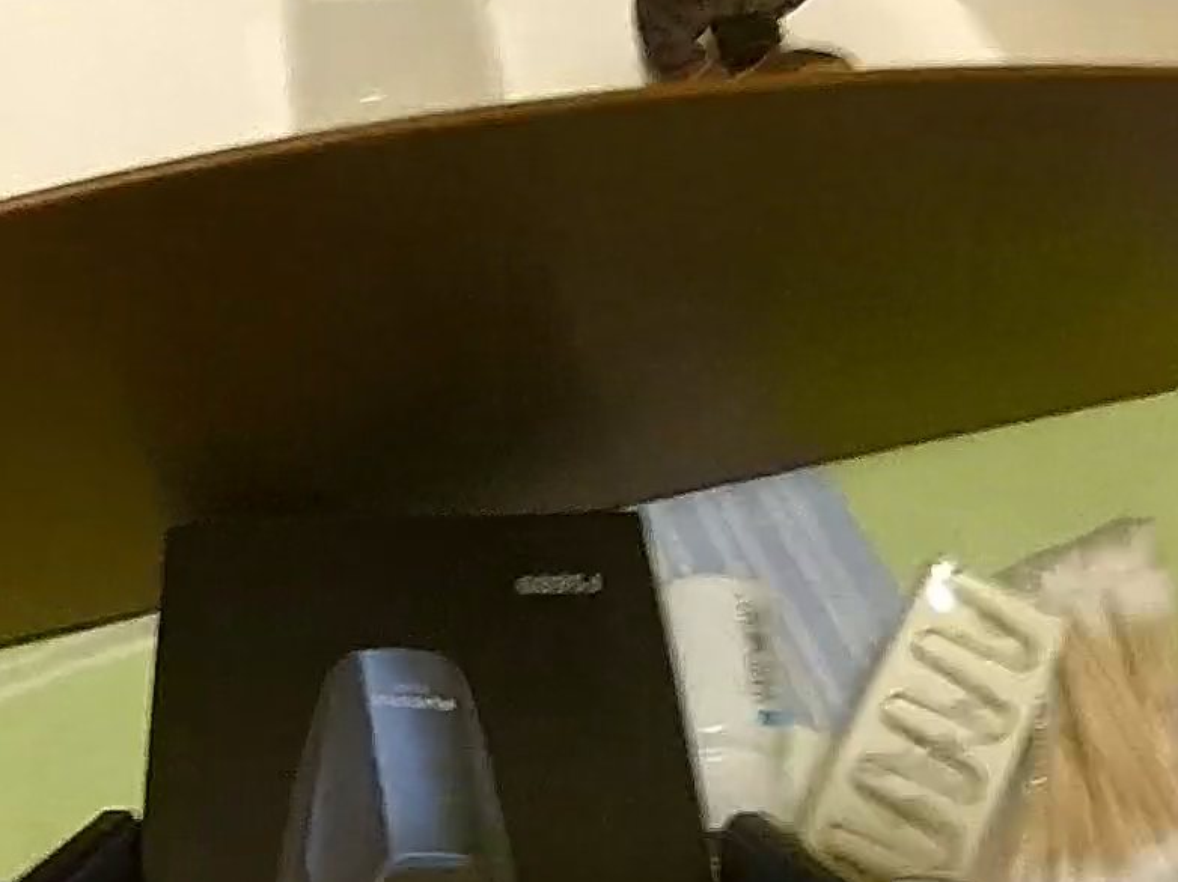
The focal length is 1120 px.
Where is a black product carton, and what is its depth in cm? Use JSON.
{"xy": [427, 848], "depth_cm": 13.2}
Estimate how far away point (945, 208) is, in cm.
15.1
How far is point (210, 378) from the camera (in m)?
0.151
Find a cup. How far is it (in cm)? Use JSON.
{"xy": [384, 18], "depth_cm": 28.5}
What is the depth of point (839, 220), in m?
0.149
